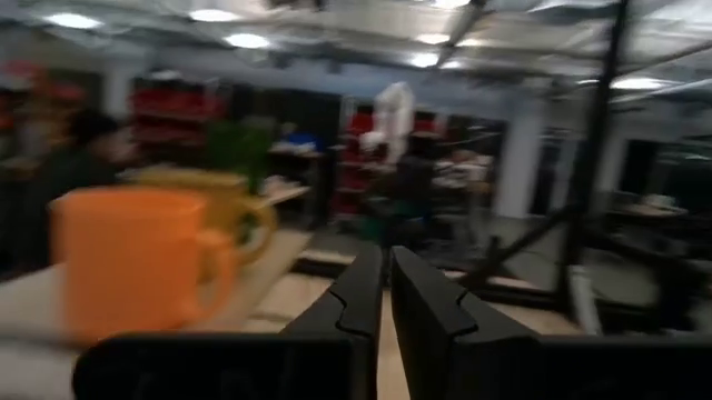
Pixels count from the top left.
**Question:** Which way should I jog the tool to line it up with the orange mug at (131, 239), left or right? Use a full sentence.
**Answer:** To bring the tool in line with the orange mug at (131, 239), nudge it left.

**Question:** How far should I advance the hand so its fingertips are level with the orange mug at (131, 239)? Use a full sentence.
**Answer:** The orange mug at (131, 239) lies ahead of the gripper tips, along the gripper axis, by 96 millimeters.

